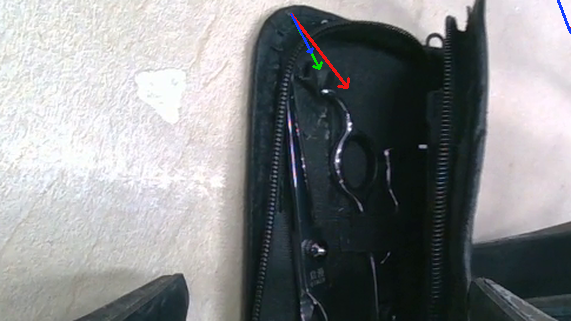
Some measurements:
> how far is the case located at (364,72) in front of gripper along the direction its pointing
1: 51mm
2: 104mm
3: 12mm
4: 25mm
2
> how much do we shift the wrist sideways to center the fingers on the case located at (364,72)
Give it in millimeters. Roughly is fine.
right: 13mm
